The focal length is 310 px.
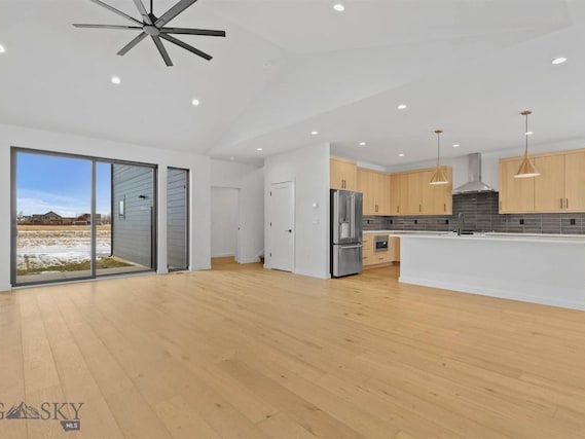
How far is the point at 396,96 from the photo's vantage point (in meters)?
3.92

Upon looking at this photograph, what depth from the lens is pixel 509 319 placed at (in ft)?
11.8

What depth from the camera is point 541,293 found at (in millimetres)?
4309

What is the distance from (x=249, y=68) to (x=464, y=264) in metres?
4.71

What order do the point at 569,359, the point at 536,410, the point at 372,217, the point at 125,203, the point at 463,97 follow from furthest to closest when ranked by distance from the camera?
the point at 372,217 → the point at 125,203 → the point at 463,97 → the point at 569,359 → the point at 536,410

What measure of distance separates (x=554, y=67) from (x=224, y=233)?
8312mm

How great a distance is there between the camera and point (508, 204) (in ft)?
21.5

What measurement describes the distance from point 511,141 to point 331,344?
18.8 feet

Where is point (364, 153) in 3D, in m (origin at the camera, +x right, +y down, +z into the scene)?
(1.71, -1.57, 7.40)

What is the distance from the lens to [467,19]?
288cm

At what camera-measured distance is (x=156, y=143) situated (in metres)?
6.46

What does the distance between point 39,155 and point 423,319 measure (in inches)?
264

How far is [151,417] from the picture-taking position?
1.77m

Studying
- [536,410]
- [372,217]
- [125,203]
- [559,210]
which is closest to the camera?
[536,410]

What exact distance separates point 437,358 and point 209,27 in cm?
463

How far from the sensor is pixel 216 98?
5.57 metres

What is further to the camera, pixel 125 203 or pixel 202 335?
pixel 125 203

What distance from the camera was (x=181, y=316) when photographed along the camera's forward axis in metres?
3.67

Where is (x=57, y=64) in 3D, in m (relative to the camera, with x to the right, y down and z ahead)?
(-3.26, -2.15, 4.22)

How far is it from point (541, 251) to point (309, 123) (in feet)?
12.5

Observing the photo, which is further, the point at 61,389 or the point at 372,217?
the point at 372,217

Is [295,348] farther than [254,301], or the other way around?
[254,301]

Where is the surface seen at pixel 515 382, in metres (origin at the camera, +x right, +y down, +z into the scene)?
(1.56, 1.15, 2.19)
